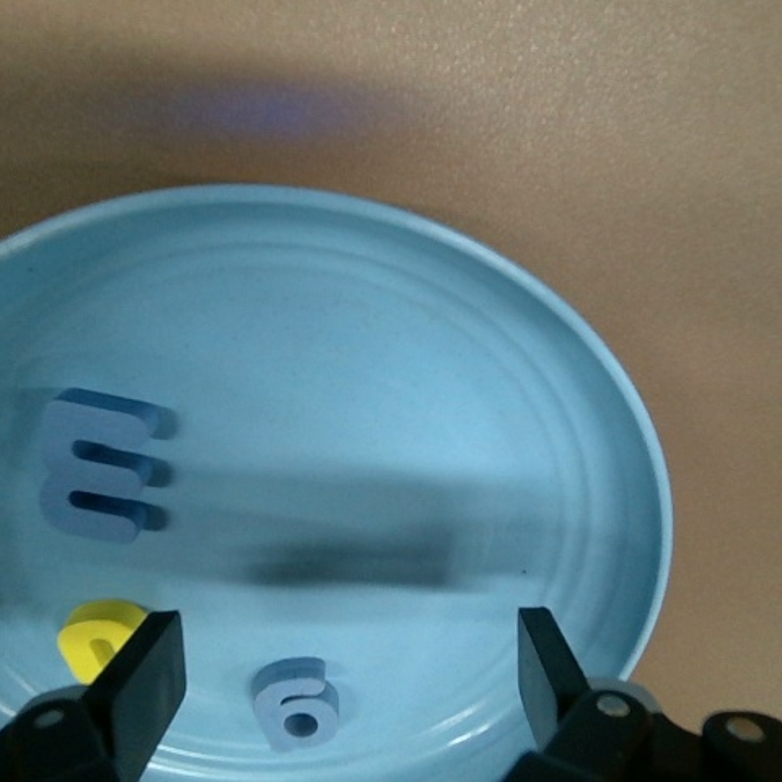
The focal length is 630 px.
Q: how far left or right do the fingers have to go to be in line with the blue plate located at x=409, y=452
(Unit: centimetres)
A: 1.5 cm to the right
